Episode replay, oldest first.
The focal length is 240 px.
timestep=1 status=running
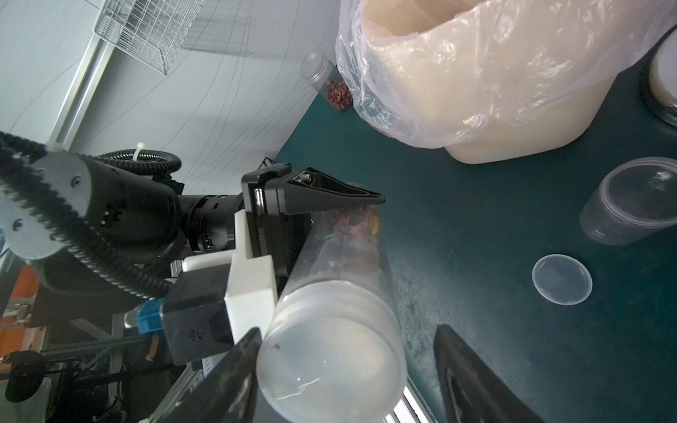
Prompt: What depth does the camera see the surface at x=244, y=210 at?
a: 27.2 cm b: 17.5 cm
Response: b

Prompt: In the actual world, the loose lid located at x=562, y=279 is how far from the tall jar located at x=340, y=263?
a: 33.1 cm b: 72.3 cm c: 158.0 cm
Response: a

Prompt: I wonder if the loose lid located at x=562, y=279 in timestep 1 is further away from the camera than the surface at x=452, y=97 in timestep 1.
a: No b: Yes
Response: b

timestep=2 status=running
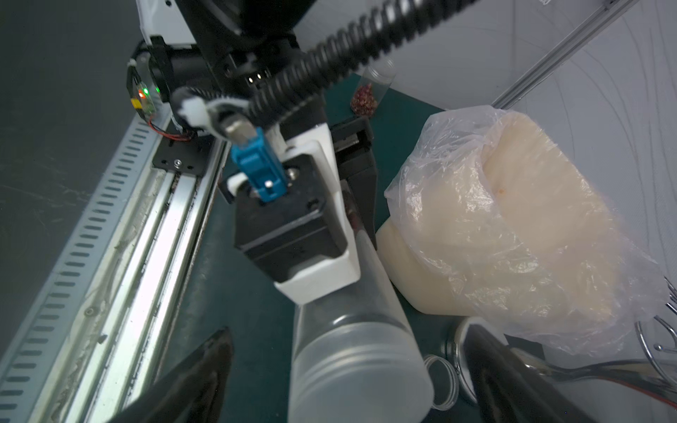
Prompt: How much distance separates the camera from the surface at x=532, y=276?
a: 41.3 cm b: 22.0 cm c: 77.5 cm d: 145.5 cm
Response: b

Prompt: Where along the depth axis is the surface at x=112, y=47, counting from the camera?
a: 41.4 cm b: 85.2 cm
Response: a

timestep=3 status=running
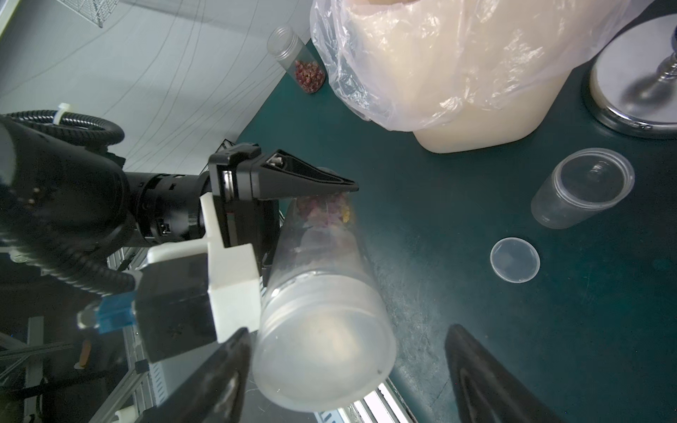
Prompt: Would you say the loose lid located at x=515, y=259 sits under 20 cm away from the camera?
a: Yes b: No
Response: b

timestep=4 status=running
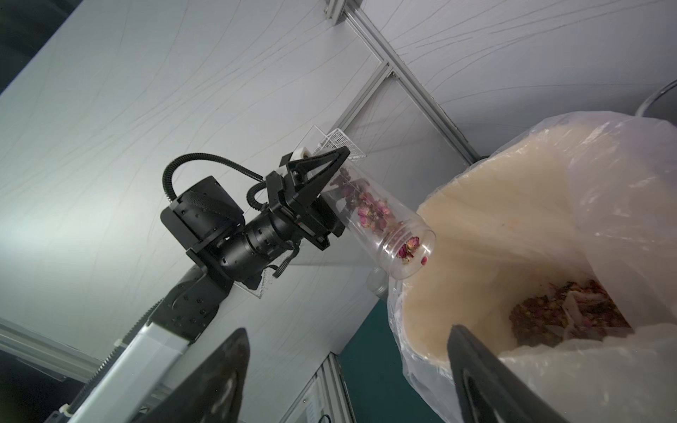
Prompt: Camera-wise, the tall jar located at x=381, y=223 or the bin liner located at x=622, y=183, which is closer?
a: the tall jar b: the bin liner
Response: b

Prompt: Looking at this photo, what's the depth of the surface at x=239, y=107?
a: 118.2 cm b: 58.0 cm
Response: b

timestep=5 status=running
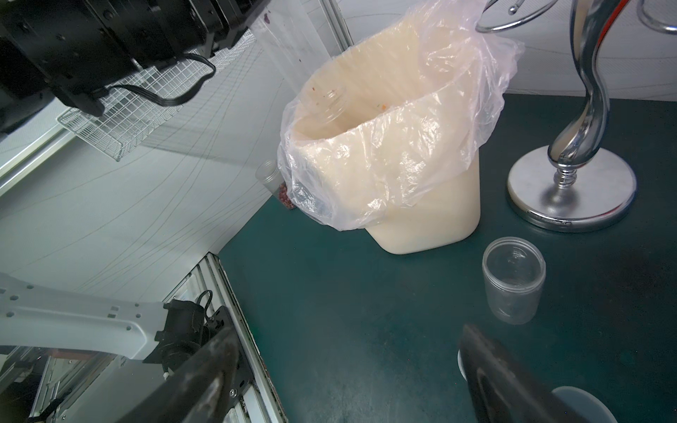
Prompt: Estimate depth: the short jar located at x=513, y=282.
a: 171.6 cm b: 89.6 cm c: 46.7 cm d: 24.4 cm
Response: d

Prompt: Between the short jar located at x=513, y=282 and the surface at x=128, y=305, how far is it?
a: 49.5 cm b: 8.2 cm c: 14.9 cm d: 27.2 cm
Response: a

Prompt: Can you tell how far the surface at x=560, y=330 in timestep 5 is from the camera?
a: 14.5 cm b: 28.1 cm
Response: b

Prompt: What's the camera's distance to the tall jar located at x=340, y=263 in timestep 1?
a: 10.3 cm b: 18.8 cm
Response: a

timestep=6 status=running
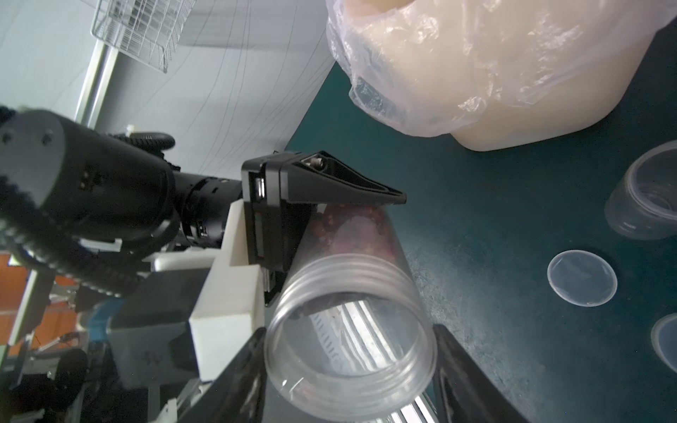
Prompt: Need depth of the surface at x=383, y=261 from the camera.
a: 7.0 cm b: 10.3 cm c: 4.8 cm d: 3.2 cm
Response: b

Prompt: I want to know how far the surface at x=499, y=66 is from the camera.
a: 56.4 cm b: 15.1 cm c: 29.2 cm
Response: b

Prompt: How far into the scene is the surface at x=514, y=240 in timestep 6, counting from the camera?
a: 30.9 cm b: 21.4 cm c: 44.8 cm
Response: a

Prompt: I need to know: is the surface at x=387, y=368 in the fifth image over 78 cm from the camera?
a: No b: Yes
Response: a

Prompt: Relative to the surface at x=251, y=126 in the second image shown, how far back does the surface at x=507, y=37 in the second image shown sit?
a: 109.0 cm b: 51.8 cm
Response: b

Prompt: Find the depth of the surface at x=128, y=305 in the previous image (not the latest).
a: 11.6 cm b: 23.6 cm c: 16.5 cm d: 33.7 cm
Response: d

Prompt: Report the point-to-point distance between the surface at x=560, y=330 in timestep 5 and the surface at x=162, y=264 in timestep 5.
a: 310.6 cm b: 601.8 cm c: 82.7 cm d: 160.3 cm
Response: c

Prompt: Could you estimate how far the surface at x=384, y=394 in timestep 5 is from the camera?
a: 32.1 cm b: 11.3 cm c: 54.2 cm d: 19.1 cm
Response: a

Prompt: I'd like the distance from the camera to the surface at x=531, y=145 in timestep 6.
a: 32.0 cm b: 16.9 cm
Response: a

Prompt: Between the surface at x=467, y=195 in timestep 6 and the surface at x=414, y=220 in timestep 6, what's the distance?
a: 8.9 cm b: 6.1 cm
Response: a

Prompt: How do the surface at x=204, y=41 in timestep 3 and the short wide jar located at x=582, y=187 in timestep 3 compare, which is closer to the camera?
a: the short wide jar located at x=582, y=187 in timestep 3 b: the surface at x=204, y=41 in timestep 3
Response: a

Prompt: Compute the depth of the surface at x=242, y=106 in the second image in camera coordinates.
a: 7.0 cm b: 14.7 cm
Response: a

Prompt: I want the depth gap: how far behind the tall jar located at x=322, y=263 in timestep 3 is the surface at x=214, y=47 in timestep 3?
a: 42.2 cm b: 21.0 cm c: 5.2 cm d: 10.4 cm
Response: a

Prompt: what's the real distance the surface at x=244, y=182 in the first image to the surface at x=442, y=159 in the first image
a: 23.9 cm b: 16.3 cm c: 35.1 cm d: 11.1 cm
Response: c

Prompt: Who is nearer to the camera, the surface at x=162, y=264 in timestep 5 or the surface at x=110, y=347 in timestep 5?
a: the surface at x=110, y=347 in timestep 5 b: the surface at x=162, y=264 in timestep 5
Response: a

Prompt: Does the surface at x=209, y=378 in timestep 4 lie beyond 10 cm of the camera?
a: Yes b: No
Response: b

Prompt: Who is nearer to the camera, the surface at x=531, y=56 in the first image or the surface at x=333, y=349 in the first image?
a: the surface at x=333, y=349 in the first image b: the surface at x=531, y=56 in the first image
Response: a

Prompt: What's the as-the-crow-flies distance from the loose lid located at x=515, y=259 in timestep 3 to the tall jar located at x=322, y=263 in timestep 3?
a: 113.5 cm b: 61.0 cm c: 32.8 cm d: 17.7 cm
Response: c

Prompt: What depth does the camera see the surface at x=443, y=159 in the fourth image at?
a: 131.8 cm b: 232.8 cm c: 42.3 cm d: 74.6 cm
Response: d

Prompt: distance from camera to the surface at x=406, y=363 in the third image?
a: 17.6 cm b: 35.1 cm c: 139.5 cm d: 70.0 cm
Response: b

